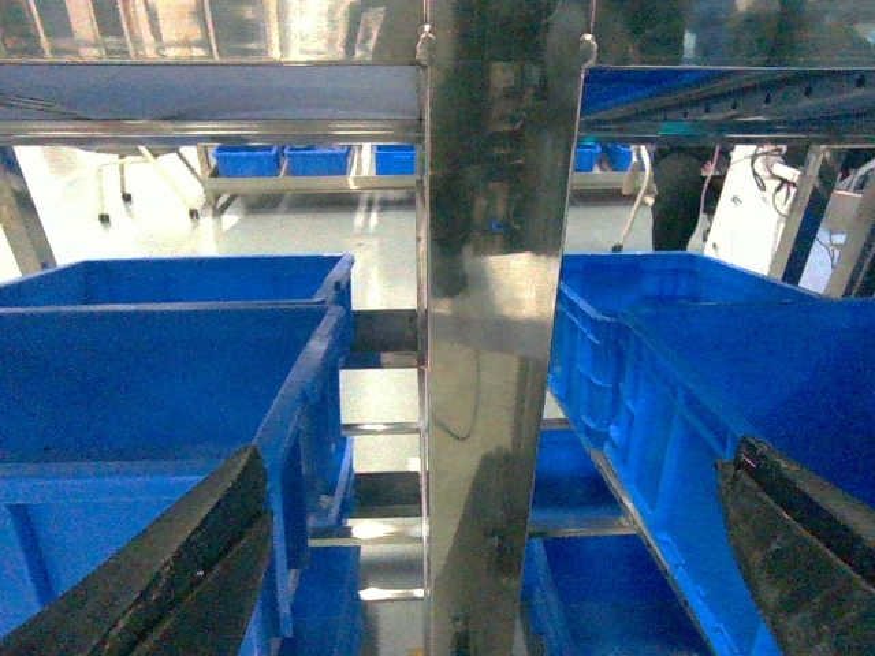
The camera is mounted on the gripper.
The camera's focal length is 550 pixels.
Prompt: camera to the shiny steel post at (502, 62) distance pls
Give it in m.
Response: 0.126 m

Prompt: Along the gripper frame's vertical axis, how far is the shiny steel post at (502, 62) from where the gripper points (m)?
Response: up: 0.061 m

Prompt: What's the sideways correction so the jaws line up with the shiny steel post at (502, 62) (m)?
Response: right: 0.004 m

